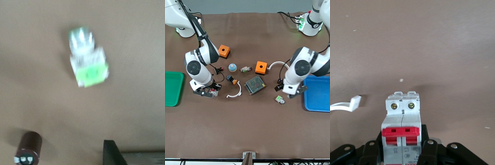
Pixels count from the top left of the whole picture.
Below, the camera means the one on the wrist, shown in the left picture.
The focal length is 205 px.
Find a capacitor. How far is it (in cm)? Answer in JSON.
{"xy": [28, 149], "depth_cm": 24.2}
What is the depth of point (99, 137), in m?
0.28
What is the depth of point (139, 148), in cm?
27.6
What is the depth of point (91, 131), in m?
0.27
